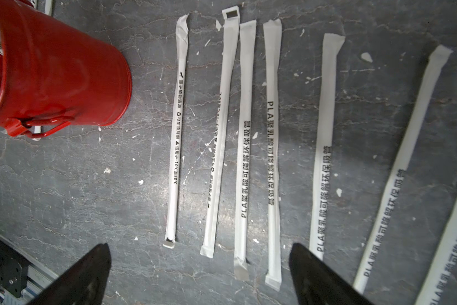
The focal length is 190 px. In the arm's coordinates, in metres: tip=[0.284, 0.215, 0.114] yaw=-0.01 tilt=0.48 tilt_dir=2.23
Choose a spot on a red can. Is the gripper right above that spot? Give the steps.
Red can: at (61, 74)
Going straight down, the gripper lands at: (234, 190)
Offset right in the image ≈ -0.122 m
Offset up in the image ≈ 0.096 m
Image right, in the arm's axes = (cos(yaw), sin(yaw)) = (cos(-0.01), sin(-0.01)) = (1.000, -0.010)
Image up, in the arm's axes = (-sin(yaw), cos(yaw)) = (0.010, 1.000)
Move = offset right × image right + offset up × image up = -0.122 × (1.000, -0.010) + 0.096 × (0.010, 1.000) = (-0.121, 0.097) m
Goal = tip + move = (0.284, 0.215) + (-0.121, 0.097) = (0.163, 0.312) m
Distance to move = √((-0.121)² + 0.097²) = 0.155 m
Lined up (within 0.02 m)? 0.155 ≥ 0.02, so no
